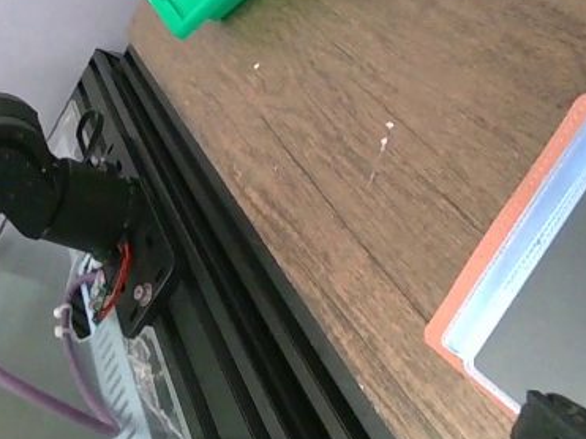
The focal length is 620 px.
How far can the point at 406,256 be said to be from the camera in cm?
26.6

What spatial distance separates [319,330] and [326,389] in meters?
0.027

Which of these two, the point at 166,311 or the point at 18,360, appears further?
the point at 18,360

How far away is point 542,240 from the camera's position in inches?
8.30

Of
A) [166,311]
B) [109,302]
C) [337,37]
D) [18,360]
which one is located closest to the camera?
[337,37]

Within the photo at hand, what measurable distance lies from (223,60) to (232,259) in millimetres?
160

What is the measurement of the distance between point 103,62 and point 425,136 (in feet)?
1.564

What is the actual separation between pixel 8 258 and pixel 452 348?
1.963 ft

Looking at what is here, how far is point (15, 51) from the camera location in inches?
25.43

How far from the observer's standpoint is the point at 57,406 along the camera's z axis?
15.20 inches

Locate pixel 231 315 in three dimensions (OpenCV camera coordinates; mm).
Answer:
(-35, 53, 343)

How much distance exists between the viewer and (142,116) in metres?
0.538

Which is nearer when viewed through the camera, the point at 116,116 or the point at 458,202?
the point at 458,202

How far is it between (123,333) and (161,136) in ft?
0.544

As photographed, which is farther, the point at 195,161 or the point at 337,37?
the point at 195,161

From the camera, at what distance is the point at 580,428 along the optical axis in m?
0.083

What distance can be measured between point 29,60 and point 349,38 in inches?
18.28

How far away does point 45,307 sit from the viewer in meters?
0.551

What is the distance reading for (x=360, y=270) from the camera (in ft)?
0.929

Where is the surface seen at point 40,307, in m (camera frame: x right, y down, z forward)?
(-0.240, 0.084, 0.562)

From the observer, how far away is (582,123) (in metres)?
0.212

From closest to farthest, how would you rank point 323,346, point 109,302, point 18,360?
point 323,346 → point 109,302 → point 18,360

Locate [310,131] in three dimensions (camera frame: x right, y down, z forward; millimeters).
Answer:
(9, -48, 340)
